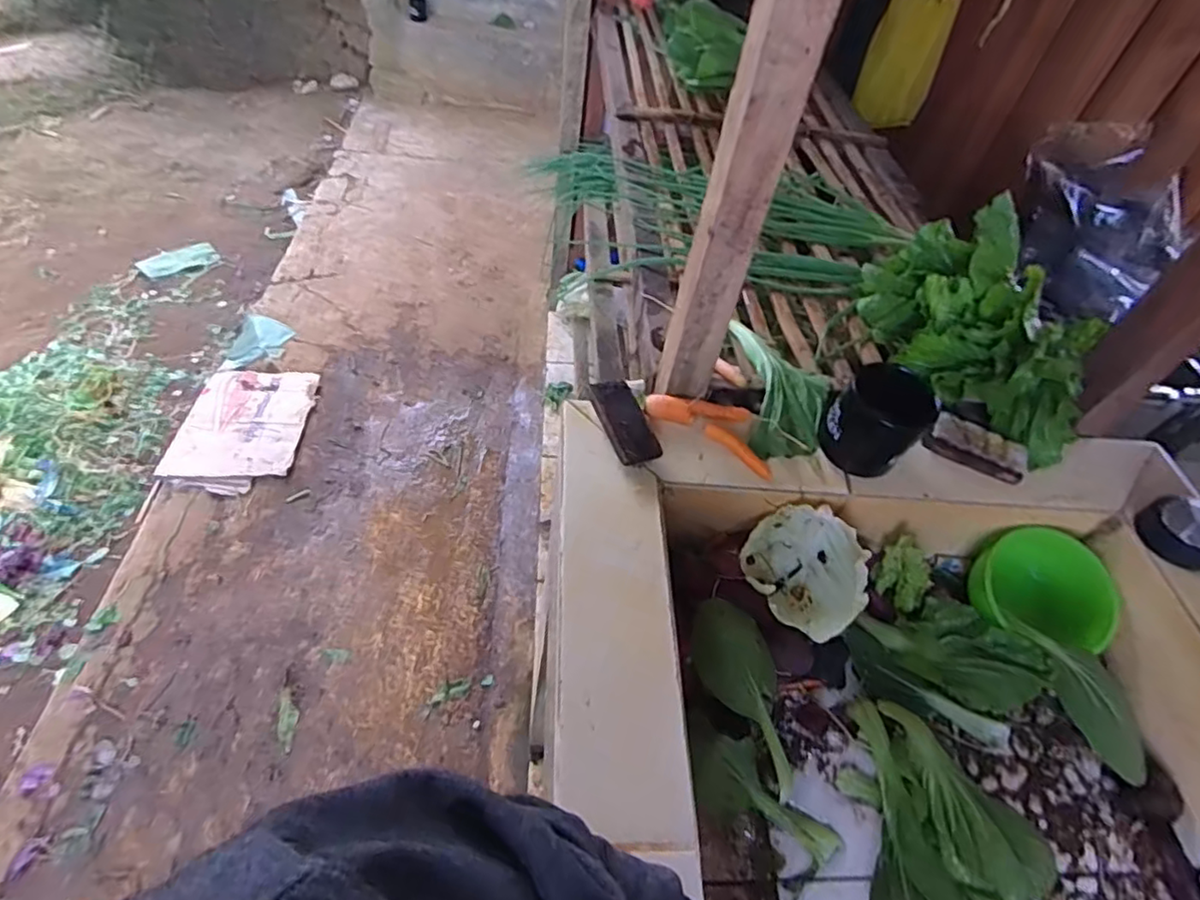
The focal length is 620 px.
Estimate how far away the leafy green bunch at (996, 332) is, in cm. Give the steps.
Opposite edges: (900, 246), (1059, 462)
Real span ≈ 30.1 cm
Span in the image = √((1059 − 900)² + (462 − 246)²) = 268 px
Depth = focal length × real span ÷ span in the image = 620 × 30.1 ÷ 268 = 69.6 cm
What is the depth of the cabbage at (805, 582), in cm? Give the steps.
Opposite edges: (758, 522), (859, 614)
Real span ≈ 13.8 cm
Span in the image = √((859 − 758)² + (614 − 522)²) = 137 px
Depth = focal length × real span ÷ span in the image = 620 × 13.8 ÷ 137 = 62.5 cm
